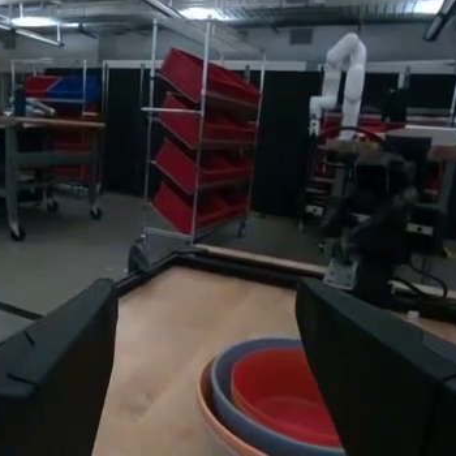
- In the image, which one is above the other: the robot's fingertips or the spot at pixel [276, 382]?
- the robot's fingertips
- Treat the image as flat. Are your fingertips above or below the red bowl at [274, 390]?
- above
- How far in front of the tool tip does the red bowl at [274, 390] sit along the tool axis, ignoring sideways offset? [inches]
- 7.9 inches
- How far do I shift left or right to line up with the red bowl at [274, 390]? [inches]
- 3.0 inches right
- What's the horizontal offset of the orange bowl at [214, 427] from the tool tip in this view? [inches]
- 0.6 inches right
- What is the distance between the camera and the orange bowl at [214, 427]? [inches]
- 11.2 inches
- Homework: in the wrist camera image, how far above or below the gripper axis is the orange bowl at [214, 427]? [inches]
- 6.7 inches down
